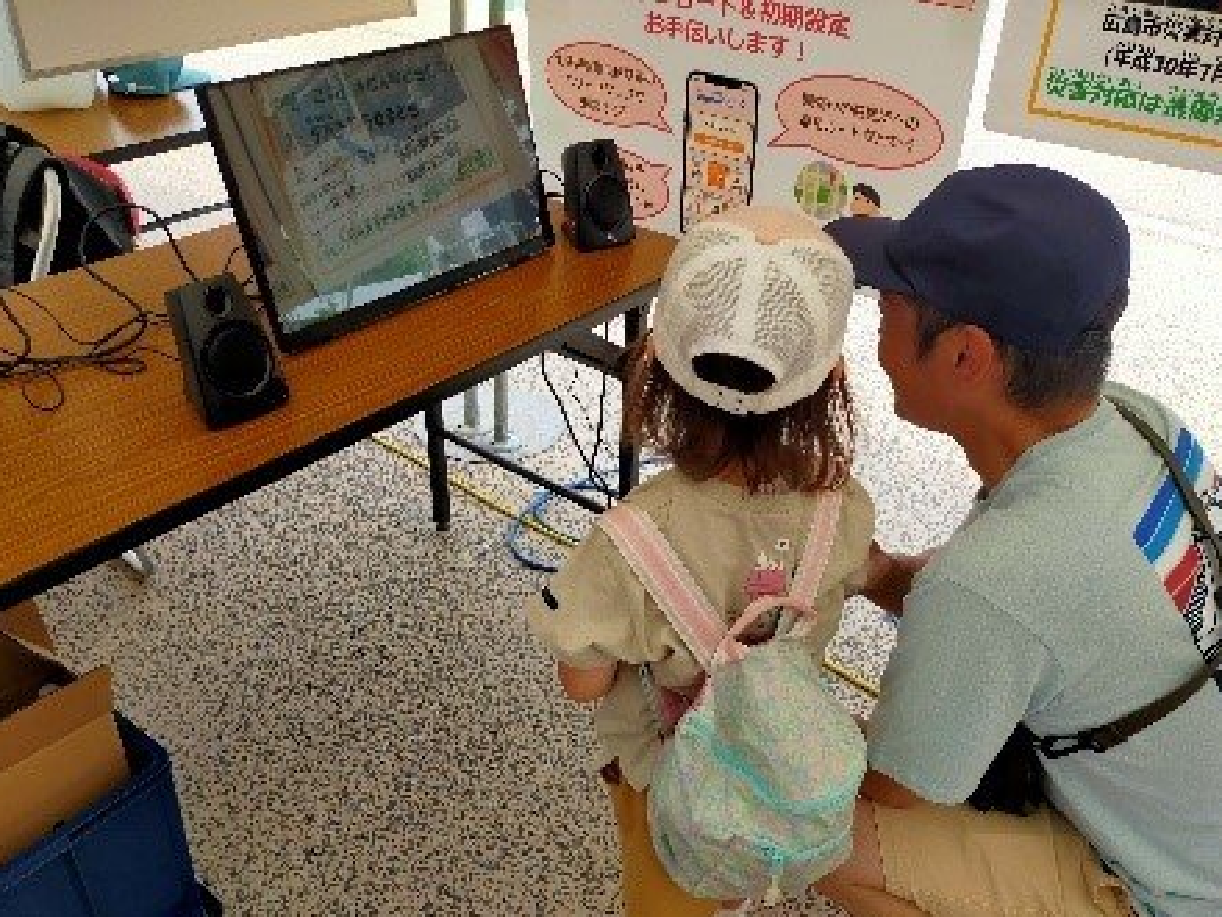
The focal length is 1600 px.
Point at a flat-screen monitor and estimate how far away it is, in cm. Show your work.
Pixel: (379, 179)
Opposite edges: (240, 226), (531, 129)
Size in the image = sqrt((531 - 240)**2 + (226 - 129)**2) = 307 px
Actual size ~ 39.0 cm
Distance from the camera = focal length * actual size / size in the image = 1600 * 39.0 / 307 = 203.3 cm
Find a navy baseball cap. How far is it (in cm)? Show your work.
Pixel: (1001, 254)
Opposite edges: (826, 232), (1128, 262)
Size in the image = sqrt((1128 - 826)**2 + (262 - 232)**2) = 303 px
Actual size ~ 29.6 cm
Distance from the camera = focal length * actual size / size in the image = 1600 * 29.6 / 303 = 156.3 cm
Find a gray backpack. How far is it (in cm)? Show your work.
Pixel: (748, 732)
Opposite edges: (634, 507), (773, 898)
Size in the image = sqrt((773 - 634)**2 + (898 - 507)**2) = 415 px
Actual size ~ 40.6 cm
Distance from the camera = focal length * actual size / size in the image = 1600 * 40.6 / 415 = 156.5 cm
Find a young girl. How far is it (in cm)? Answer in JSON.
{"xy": [729, 543], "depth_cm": 161.4}
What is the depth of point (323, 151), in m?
1.97
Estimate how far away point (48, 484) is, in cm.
172.4
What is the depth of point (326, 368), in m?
1.96
